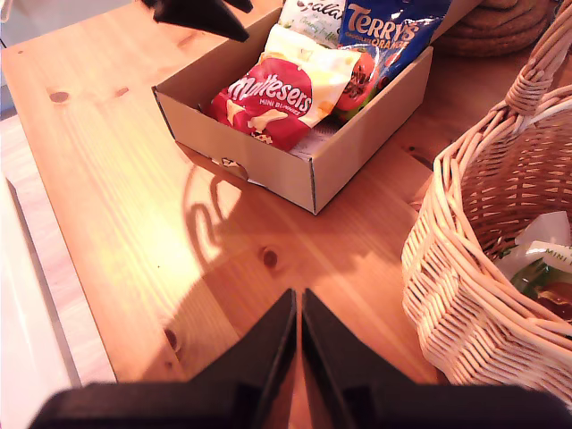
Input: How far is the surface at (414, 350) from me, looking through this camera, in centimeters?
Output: Roughly 28.5 cm.
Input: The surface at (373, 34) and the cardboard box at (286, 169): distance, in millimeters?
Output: 184 mm or so.
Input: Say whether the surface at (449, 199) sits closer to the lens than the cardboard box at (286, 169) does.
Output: Yes.
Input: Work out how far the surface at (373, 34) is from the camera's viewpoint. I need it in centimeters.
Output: Its depth is about 41.3 cm.
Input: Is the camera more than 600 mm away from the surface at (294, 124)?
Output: No.
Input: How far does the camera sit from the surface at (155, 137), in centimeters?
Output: I'd say 46.8 cm.
